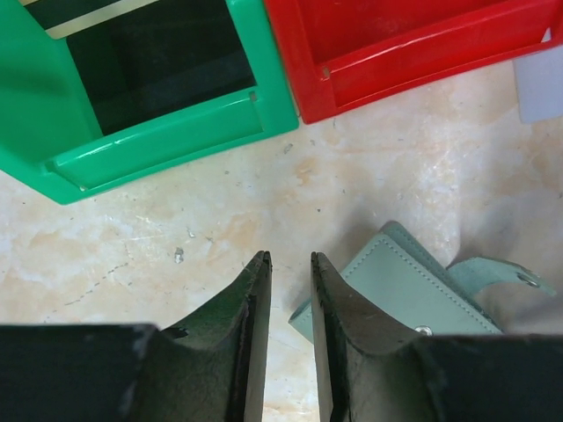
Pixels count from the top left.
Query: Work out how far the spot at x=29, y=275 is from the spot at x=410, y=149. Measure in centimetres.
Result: approx. 22.9 centimetres
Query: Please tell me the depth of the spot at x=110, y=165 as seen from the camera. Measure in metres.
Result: approx. 0.169 metres
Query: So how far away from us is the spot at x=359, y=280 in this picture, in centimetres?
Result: approx. 18.8 centimetres
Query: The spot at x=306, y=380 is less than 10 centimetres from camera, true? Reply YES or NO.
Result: NO
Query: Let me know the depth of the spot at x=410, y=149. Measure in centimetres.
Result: approx. 19.4 centimetres
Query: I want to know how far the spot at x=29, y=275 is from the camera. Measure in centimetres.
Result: approx. 22.6 centimetres
